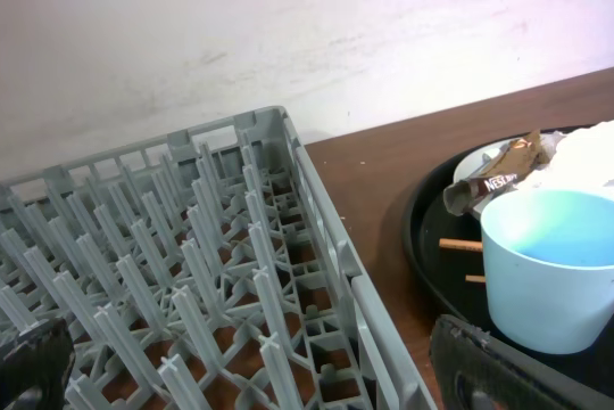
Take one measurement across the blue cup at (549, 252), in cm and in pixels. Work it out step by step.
True size ~ 10.0 cm
Endpoints: (549, 189), (549, 352)
Apparent size = 352 - 189 = 163 px
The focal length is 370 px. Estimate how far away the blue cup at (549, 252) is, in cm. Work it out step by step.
Distance from the camera = focal length * true size / apparent size = 370 * 10.0 / 163 = 22.7 cm
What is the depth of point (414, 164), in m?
0.474
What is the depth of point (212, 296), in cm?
31.0
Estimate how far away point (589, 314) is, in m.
0.199
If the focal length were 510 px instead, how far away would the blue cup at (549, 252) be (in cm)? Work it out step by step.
Distance from the camera = focal length * true size / apparent size = 510 * 10.0 / 163 = 31.3 cm
